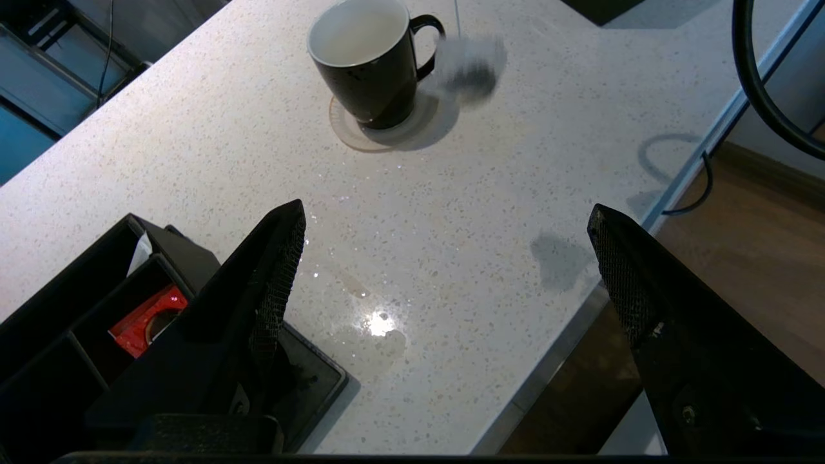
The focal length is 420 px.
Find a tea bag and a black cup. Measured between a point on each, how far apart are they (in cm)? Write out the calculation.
Tea bag: pixel (466, 61), depth ≈ 44.7 cm
Black cup: pixel (364, 58), depth ≈ 35.6 cm
Offset in the image plane ≈ 10.5 cm
Depth offset = 44.7 - 35.6 = 9.1 cm
Straight-line distance = sqrt(offset in the image plane^2 + depth offset^2) = sqrt(10.5^2 + 9.1^2) = 13.9 cm
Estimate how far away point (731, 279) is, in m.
1.09
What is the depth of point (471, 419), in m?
0.30
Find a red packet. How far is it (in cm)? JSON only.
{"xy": [145, 316], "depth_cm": 30.7}
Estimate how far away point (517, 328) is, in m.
0.32
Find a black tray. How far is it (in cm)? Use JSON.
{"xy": [310, 379], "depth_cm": 32.7}
